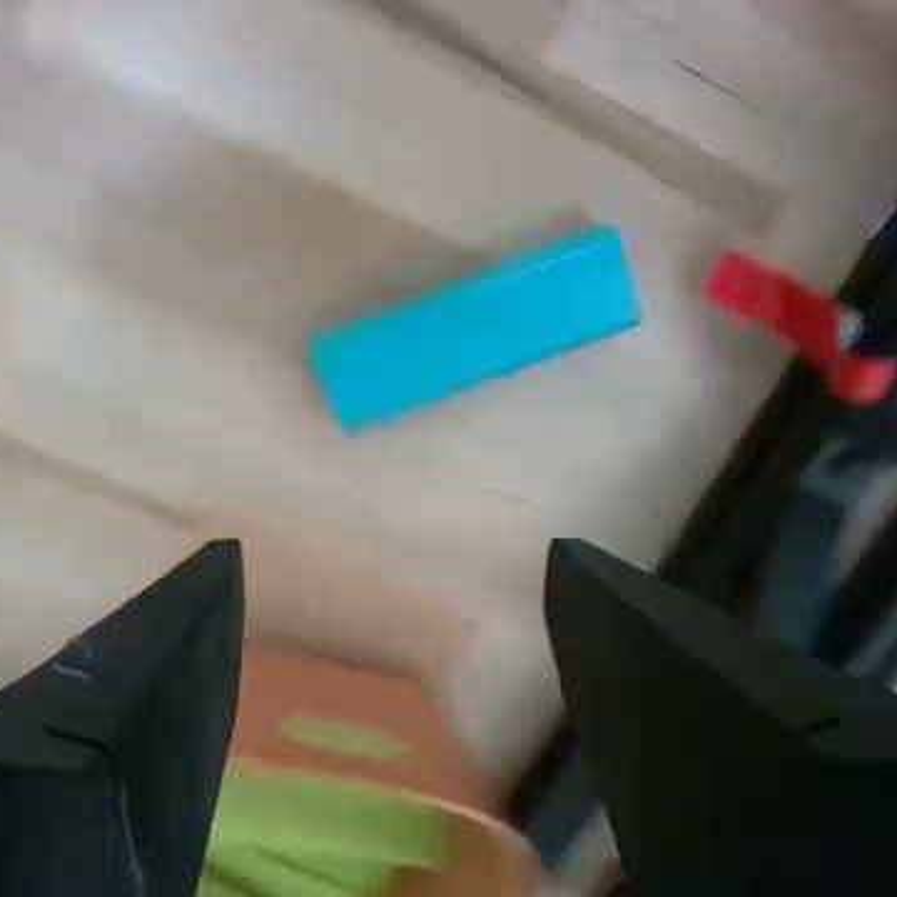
(1) Say whether the cyan block at (474,330) is less than 23 centimeters from the pincer tips.
Solution: Yes
